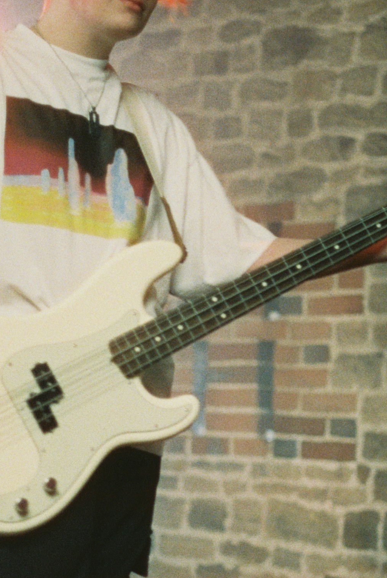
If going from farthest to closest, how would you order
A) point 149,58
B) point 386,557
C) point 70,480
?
point 149,58
point 386,557
point 70,480

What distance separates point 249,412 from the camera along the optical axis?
555cm

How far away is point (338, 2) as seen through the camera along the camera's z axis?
216 inches

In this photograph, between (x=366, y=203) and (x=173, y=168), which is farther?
(x=366, y=203)

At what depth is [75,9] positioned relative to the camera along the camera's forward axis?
89.9 inches

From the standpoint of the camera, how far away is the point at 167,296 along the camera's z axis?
8.13ft

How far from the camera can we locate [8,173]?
2.17 m

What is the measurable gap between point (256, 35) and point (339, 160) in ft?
2.05

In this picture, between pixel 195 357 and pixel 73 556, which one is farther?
pixel 195 357

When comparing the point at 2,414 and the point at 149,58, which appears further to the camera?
the point at 149,58

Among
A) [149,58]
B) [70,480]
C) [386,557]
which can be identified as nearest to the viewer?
[70,480]

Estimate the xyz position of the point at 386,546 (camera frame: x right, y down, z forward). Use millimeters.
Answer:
(647, 859, 5108)

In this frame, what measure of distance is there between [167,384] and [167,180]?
1.10ft

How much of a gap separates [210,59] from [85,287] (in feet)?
12.5

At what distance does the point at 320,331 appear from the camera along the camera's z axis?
5389 mm

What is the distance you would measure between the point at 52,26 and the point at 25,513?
0.73m

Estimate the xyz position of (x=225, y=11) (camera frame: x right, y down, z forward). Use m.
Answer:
(0.12, -1.02, 5.83)

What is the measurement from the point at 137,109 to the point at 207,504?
11.3 feet

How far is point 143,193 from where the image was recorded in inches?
91.4

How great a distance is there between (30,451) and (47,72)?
0.56m

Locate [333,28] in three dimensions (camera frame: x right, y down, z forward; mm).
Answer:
(488, -901, 5493)

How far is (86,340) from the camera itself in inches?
84.0

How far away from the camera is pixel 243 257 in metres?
2.38
